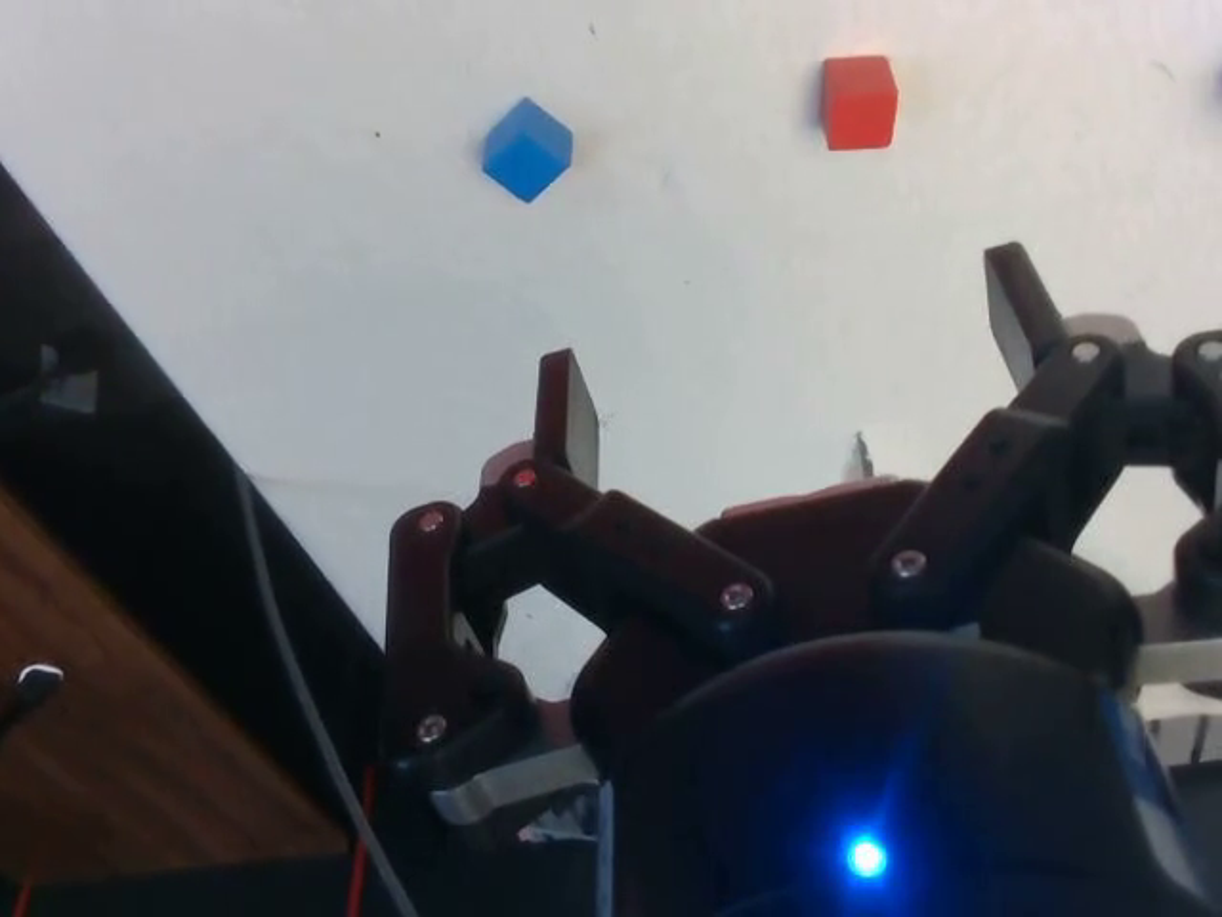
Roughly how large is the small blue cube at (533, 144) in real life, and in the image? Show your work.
Real size ~ 3.9 cm
Endpoints: (498, 180), (558, 120)
Apparent size = sqrt((558 - 498)**2 + (180 - 120)**2) = 85 px
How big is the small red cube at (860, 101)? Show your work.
Real size ~ 3.8 cm
Endpoints: (860, 58), (860, 148)
Apparent size = 148 - 58 = 90 px
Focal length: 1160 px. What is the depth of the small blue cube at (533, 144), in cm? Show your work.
Depth = focal length * real size / apparent size = 1160 * 3.9 / 85 = 53.2 cm
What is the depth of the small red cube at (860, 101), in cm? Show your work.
Depth = focal length * real size / apparent size = 1160 * 3.8 / 90 = 49.0 cm
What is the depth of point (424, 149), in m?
0.56
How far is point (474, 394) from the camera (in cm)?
68.2
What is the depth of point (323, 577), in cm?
82.1
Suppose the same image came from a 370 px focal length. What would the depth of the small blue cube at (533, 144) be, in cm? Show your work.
Depth = focal length * real size / apparent size = 370 * 3.9 / 85 = 17.0 cm
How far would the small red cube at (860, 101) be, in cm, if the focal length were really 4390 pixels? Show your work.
Depth = focal length * real size / apparent size = 4390 * 3.8 / 90 = 185.4 cm
